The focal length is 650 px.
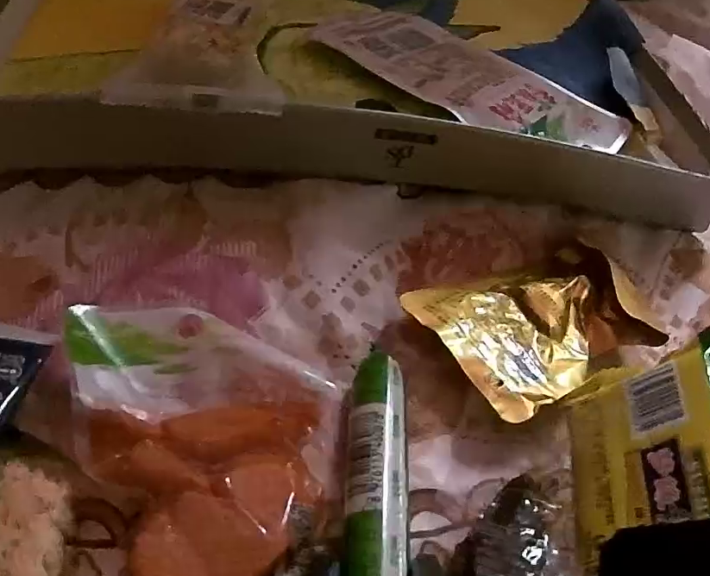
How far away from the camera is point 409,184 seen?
10.30 inches

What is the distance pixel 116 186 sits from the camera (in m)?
0.240

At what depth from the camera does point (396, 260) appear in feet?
0.783

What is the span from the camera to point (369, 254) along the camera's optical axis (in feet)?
0.776

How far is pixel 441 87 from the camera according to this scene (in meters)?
0.303

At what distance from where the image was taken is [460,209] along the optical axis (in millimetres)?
263

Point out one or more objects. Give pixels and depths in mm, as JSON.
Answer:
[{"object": "orange-slice bag", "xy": [204, 485], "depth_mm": 147}, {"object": "shallow cardboard box", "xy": [332, 145], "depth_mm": 235}, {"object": "gold foil packet", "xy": [524, 347], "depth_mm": 221}, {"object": "small foil-wrapped sweet", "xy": [518, 546], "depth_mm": 158}, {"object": "thin green stick snack", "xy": [369, 476], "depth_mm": 158}]

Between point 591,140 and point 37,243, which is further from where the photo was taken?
point 591,140

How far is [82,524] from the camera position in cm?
15.1

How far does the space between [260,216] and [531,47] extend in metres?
0.242

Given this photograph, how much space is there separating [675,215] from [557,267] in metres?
0.078

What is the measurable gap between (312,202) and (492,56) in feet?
0.574

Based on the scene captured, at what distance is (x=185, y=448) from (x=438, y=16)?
0.324 m

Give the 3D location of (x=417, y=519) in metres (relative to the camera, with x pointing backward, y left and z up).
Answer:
(-0.177, -0.018, -0.067)

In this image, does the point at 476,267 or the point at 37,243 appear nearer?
the point at 37,243

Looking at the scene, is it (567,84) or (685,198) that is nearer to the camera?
(685,198)

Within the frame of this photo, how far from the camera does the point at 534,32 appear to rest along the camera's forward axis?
396 mm

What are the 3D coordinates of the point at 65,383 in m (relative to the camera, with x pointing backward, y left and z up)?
(-0.169, 0.083, -0.024)
